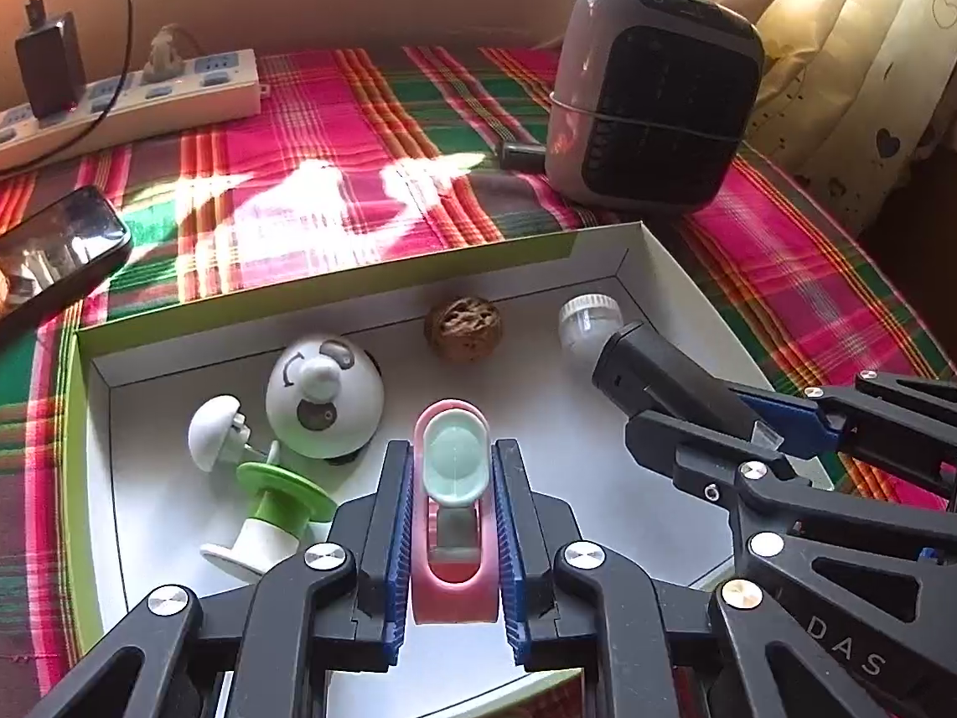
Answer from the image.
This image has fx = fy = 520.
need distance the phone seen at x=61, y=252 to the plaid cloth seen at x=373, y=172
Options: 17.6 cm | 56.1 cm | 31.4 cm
17.6 cm
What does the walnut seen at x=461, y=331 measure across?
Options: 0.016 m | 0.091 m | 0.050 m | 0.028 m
0.028 m
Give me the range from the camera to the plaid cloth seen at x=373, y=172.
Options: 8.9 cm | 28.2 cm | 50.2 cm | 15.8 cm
28.2 cm
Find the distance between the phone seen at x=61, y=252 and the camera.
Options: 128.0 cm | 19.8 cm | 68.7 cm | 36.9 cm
19.8 cm
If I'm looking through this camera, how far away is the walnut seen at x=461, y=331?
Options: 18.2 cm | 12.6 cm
18.2 cm
